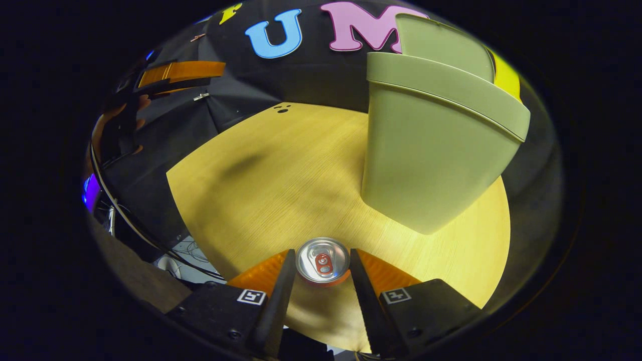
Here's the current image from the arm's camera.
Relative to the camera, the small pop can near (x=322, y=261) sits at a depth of 131 mm.
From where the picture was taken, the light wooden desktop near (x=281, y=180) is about 345 mm away.
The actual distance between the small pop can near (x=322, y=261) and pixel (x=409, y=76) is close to 210 mm.
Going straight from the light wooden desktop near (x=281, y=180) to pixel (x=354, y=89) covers 467 mm.
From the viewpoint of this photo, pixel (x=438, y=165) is 139 mm away.
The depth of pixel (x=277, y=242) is 243 mm.
